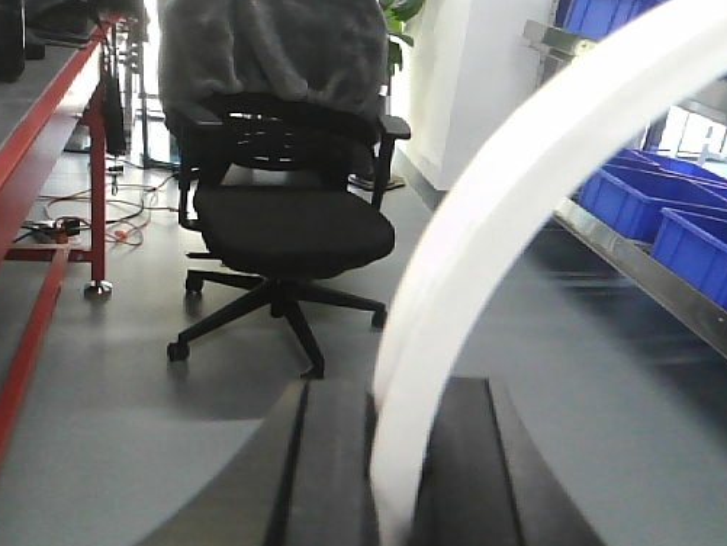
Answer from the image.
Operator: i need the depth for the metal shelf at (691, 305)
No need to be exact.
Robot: Roughly 184 cm
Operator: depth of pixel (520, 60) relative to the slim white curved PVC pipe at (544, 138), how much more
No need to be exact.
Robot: Roughly 273 cm
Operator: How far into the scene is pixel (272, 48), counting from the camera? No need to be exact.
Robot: Roughly 198 cm
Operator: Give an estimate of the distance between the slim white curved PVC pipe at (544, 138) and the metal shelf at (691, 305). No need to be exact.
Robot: Roughly 195 cm
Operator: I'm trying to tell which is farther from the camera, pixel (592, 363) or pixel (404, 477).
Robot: Pixel (592, 363)
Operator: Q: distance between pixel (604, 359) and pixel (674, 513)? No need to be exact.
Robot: Roughly 62 cm
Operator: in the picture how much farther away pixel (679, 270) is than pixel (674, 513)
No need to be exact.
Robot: Roughly 27 cm
